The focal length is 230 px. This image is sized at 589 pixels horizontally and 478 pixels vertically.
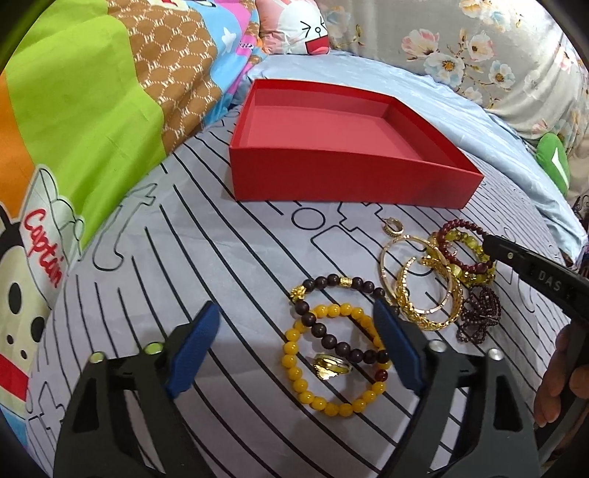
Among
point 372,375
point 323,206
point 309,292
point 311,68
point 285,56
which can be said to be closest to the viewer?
point 372,375

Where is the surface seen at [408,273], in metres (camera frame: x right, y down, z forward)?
(0.082, 0.024, 0.147)

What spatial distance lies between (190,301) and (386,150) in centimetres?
27.4

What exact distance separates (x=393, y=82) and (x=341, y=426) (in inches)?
30.01

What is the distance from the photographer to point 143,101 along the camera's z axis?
169 millimetres

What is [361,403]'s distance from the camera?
0.090 metres

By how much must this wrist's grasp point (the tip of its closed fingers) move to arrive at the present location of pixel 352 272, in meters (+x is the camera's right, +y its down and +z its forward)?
(0.038, -0.013, 0.013)

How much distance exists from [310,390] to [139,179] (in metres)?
0.232

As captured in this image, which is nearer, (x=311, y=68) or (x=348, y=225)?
(x=348, y=225)

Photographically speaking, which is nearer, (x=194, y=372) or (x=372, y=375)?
(x=194, y=372)

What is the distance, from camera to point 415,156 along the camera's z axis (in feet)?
0.857

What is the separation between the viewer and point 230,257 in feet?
0.463

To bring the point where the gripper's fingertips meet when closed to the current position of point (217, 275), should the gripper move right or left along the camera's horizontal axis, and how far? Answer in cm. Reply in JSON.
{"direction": "left", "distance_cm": 4.7}

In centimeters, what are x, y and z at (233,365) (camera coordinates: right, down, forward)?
(-3.1, 6.6, 10.2)

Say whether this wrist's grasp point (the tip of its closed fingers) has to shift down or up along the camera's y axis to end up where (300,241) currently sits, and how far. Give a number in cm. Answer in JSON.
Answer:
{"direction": "up", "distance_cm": 3.3}

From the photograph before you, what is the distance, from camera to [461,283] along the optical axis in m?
0.144

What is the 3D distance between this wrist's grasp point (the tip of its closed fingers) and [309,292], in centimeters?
1.0

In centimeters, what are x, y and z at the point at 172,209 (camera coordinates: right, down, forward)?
(-9.7, -2.4, 16.2)

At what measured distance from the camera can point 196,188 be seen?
0.179 meters

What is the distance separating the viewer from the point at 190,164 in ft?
0.658

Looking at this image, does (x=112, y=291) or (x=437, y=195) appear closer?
(x=112, y=291)

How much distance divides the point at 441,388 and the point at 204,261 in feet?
0.459

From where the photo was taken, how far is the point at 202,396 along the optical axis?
0.088 m

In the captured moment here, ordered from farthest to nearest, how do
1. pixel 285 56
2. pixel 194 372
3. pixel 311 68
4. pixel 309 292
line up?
1. pixel 285 56
2. pixel 311 68
3. pixel 309 292
4. pixel 194 372

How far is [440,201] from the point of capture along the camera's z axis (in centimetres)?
18.8

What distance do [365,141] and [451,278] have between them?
0.671 feet

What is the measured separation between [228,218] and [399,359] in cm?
14.0
